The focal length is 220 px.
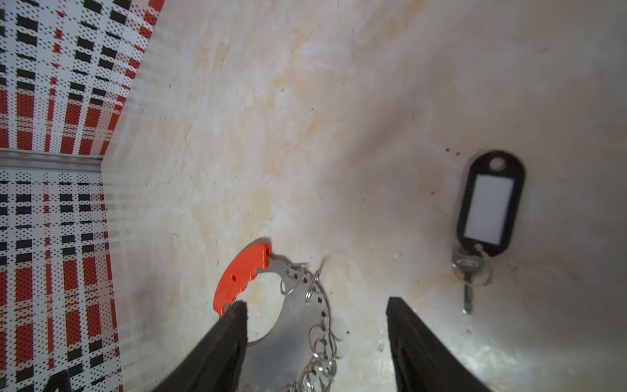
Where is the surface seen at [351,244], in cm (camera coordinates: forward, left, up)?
(15.3, -2.4, -3.4)

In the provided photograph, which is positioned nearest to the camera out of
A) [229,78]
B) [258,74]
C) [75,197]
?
[258,74]

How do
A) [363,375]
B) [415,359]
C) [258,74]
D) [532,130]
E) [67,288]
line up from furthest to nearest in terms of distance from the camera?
[67,288] → [258,74] → [363,375] → [532,130] → [415,359]

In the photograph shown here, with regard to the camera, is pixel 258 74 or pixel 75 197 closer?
pixel 258 74

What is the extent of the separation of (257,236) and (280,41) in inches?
6.66

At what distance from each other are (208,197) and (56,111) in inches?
21.75

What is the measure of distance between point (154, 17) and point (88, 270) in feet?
1.962

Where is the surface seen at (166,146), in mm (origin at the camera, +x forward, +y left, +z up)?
(347, 239, 67)

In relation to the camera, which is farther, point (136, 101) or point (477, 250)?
point (136, 101)

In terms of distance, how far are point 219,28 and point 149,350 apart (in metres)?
0.498

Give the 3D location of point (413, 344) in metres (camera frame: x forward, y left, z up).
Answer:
(0.072, -0.031, -0.047)

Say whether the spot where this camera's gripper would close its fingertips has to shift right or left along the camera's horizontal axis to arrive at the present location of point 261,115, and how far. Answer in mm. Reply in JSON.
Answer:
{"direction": "left", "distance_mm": 52}

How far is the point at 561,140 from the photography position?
94 millimetres

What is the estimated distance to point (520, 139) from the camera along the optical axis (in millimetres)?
102

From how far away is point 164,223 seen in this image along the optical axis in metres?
0.350

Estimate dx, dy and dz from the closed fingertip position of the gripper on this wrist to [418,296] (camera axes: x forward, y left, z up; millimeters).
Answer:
(33, -60, -6)

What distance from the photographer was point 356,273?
0.150m

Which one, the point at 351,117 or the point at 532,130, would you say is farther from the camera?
the point at 351,117

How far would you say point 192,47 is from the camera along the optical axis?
0.298 m

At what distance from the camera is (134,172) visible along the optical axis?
44.5 cm

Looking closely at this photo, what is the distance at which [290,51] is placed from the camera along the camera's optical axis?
0.619 feet

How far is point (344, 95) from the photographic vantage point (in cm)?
15.7

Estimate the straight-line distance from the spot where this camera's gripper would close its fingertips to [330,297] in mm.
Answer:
73

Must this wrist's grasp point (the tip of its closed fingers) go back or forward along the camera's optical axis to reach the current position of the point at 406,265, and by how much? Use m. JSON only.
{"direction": "forward", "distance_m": 0.037}

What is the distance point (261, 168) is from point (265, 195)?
0.99 inches

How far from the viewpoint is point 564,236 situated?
0.094 meters
